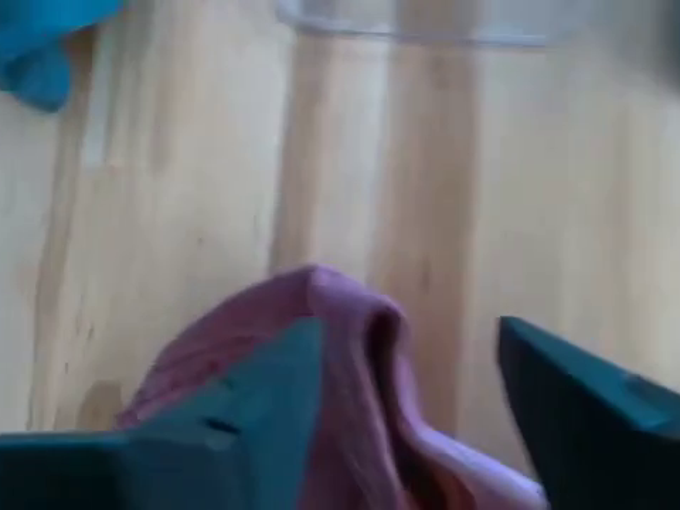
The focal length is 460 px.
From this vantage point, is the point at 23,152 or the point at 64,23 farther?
the point at 23,152

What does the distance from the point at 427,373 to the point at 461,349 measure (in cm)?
1.9

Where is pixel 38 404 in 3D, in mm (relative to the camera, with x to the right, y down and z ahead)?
(-132, 66, 209)

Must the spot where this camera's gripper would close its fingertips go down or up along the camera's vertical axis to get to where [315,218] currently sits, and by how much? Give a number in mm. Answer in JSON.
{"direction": "up", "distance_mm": 35}

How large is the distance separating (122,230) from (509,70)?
19.3 centimetres

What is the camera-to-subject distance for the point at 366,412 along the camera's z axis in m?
0.154

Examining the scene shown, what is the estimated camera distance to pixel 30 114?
21.7 centimetres

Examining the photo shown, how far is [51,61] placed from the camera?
0.205m

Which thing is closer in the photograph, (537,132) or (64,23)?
(64,23)

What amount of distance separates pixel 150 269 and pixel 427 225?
12.6 cm

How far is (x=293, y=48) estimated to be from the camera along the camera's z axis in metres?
0.215

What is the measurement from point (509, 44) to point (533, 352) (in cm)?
18.0

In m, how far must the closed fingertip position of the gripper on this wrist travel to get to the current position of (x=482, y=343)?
0.109

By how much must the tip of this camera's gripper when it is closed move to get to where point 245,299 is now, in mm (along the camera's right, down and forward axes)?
(-55, -1, 78)

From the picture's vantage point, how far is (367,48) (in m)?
0.214

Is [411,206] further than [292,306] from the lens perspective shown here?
Yes

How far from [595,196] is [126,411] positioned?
23.3 centimetres

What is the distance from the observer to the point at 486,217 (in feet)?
0.681

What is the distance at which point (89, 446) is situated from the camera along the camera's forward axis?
0.116 ft

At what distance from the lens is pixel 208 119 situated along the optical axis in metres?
0.214

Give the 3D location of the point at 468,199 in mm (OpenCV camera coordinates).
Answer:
(59, -26, 208)

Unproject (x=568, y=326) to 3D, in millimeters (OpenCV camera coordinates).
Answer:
(105, 33, 203)

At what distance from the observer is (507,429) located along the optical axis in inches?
7.94

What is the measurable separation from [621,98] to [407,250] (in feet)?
0.415

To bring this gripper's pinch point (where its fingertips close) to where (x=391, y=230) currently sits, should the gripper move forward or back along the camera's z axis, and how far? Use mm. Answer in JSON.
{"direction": "forward", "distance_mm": 100}
